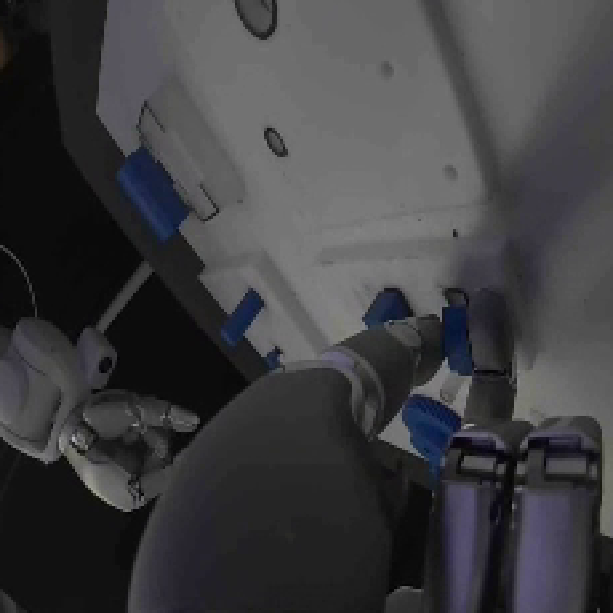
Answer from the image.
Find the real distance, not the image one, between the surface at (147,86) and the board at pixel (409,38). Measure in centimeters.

20.4cm

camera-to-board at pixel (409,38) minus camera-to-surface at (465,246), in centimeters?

-3.6cm

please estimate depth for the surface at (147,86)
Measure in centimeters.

22.8cm

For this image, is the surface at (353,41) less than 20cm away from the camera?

Yes

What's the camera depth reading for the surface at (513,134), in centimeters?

8.9cm

